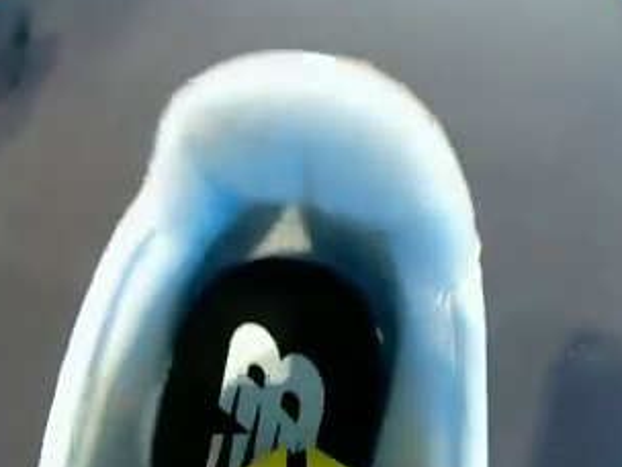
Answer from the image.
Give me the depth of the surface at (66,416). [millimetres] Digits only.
64

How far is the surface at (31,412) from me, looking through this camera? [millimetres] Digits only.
137

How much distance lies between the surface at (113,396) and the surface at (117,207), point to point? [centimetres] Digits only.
12

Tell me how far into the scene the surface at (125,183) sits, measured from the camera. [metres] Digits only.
0.18

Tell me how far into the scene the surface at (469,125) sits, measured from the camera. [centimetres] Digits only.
21

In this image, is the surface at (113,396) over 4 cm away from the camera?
Yes

